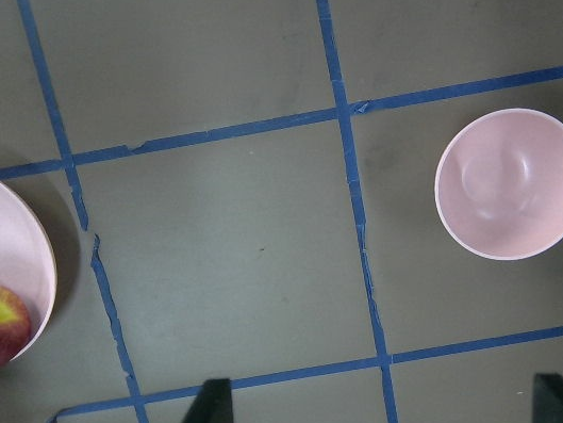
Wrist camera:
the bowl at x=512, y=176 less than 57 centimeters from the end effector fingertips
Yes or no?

Yes.

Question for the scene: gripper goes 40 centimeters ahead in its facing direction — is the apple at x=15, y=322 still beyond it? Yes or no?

No.

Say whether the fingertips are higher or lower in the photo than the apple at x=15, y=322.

In the photo, the fingertips appear lower than the apple at x=15, y=322.

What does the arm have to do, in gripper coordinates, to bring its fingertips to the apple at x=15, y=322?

The TCP reaches the apple at x=15, y=322 after a tool-frame translation of 29.6 centimeters to the left, 6.7 centimeters down and 25.5 centimeters forward.

